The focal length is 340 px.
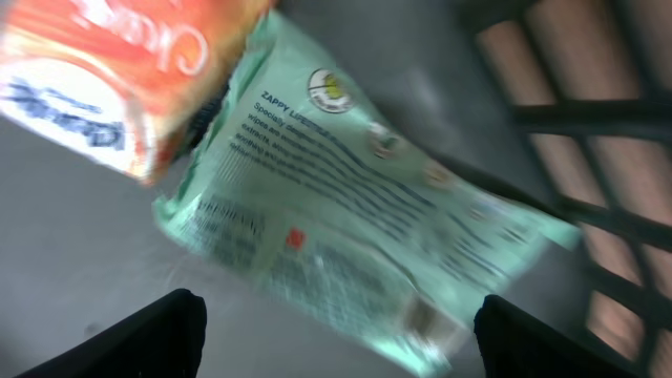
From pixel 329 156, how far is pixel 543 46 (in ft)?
0.191

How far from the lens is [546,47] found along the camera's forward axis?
78mm

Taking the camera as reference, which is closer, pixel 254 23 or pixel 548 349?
pixel 548 349

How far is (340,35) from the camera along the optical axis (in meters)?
0.112

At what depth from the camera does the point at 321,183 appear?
0.321 feet

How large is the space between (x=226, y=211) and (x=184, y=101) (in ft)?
0.107

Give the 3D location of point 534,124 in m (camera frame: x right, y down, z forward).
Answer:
(0.058, -0.019, 0.100)

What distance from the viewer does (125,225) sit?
12.9 centimetres

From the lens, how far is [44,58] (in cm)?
8.7

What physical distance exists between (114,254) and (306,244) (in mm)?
83

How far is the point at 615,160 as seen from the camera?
0.080m

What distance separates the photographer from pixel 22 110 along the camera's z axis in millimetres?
91

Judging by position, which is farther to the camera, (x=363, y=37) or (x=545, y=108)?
(x=363, y=37)

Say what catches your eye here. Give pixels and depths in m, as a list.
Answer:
- mint packet [357, 200]: 0.101 m

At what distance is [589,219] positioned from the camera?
0.343 ft

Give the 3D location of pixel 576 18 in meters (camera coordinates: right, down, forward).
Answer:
(0.047, -0.034, 0.066)

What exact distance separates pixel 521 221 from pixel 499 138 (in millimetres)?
28
